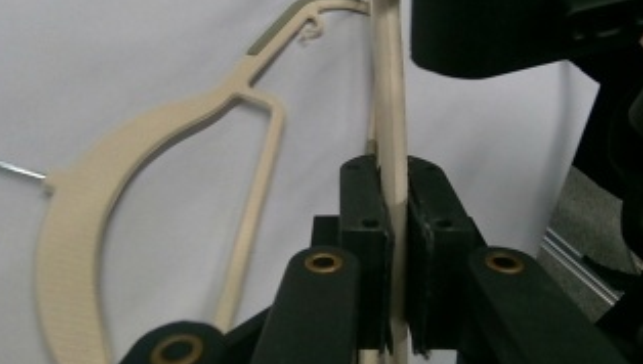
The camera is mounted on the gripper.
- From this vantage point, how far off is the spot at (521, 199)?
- 25.9 cm
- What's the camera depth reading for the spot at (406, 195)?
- 9.1 cm
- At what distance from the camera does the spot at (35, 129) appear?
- 17.5 cm
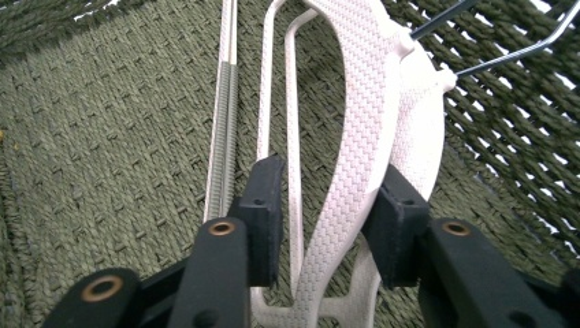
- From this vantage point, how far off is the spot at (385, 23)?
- 7.4 cm
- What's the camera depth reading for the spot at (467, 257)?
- 6.1 cm
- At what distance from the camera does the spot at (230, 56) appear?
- 21.7 cm
